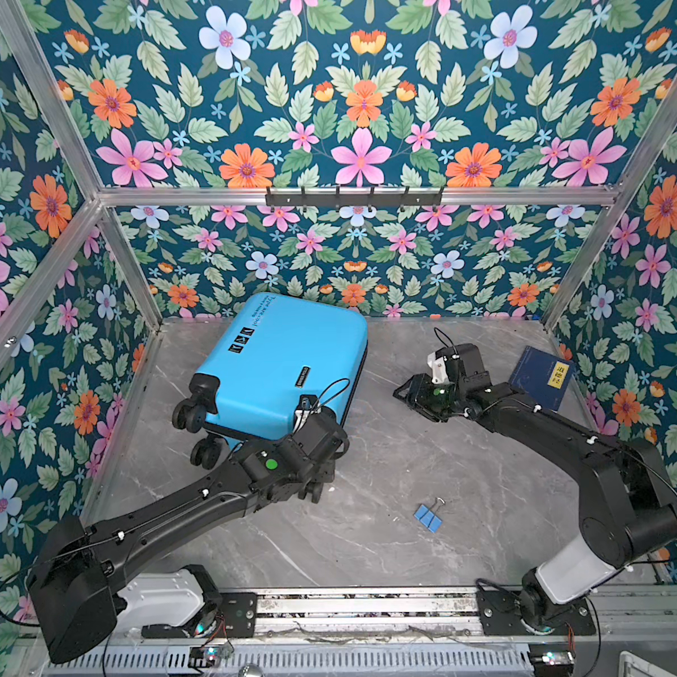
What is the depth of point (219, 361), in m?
0.866
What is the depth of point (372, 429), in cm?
99.9
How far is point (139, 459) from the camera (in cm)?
95.3
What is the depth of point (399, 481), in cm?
91.5
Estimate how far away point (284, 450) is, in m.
0.600
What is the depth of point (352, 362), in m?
0.878
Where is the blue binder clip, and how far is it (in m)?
(429, 517), 0.847 m
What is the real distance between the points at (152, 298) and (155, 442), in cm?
44.5
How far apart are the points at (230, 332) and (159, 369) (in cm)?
32.3
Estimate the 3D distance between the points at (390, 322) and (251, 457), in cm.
76.9
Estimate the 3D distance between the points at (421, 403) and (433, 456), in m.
0.209
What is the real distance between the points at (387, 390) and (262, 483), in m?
0.612
